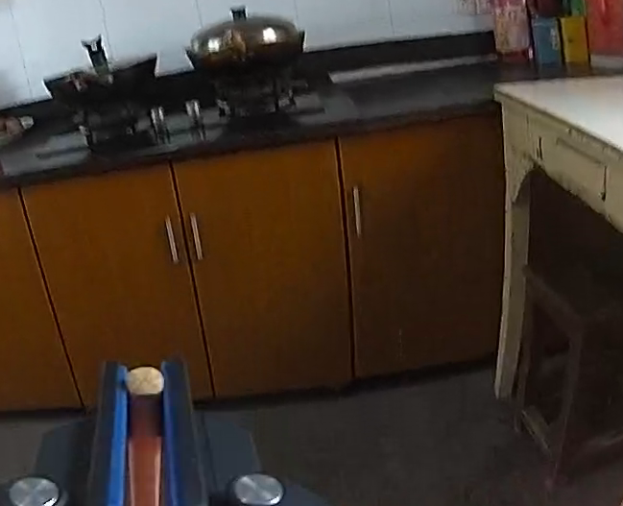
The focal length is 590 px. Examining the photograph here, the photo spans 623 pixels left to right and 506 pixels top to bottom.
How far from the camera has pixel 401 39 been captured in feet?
5.817

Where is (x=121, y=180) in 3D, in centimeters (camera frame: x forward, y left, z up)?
(128.1, 42.7, 16.6)

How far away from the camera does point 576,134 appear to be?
92.0 cm

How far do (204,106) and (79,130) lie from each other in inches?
14.46

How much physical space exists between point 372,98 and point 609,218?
29.71 inches

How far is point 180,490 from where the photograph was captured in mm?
82

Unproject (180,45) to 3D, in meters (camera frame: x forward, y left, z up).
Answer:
(1.702, 0.379, 0.637)

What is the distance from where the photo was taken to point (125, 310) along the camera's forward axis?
4.660 ft

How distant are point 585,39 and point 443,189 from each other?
0.741 m

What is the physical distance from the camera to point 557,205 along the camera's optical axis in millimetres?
1333

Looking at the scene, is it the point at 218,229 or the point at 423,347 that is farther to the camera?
the point at 423,347

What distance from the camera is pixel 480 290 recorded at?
1513 millimetres

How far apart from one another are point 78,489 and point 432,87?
5.015 ft

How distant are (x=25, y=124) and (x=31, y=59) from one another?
0.740 ft

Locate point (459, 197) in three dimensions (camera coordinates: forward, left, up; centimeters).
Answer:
(139.2, -36.1, 12.8)

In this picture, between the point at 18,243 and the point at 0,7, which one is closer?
the point at 18,243

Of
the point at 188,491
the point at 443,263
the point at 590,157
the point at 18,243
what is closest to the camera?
the point at 188,491

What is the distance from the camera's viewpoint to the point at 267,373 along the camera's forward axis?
1550 mm

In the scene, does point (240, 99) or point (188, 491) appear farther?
point (240, 99)

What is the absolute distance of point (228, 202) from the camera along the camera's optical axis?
133.3 cm

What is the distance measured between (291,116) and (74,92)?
21.62 inches

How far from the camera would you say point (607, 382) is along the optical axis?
3.905 ft

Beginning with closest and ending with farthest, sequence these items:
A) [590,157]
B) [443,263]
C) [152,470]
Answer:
[152,470]
[590,157]
[443,263]
